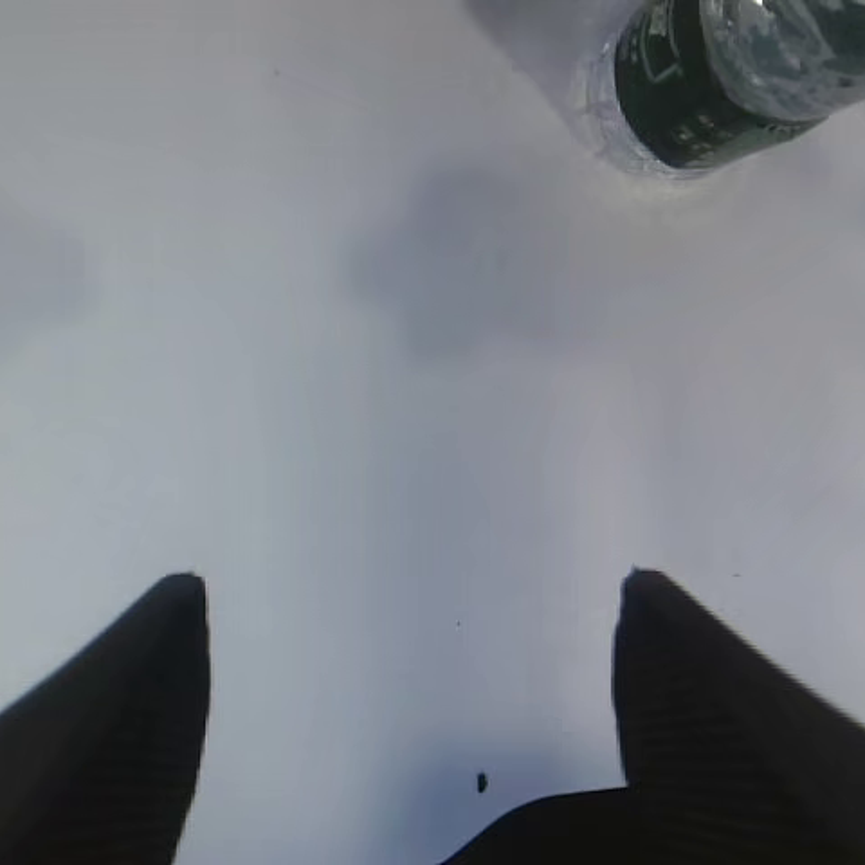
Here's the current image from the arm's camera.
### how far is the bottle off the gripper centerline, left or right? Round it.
8 centimeters right

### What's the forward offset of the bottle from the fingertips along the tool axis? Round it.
15 centimeters

